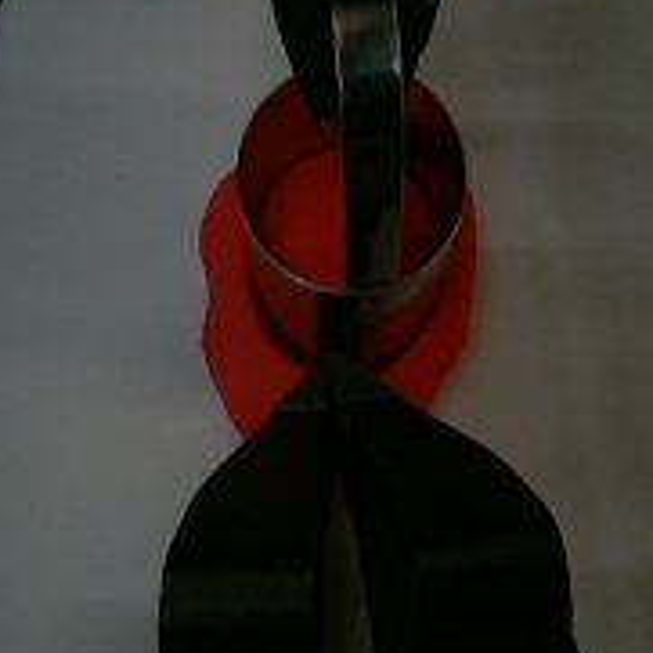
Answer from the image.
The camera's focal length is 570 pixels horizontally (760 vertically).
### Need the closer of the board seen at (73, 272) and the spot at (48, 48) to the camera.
the board seen at (73, 272)

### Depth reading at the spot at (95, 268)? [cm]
17.5 cm

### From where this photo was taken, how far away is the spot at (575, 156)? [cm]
18.4 cm

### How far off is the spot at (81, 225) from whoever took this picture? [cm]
18.1 cm

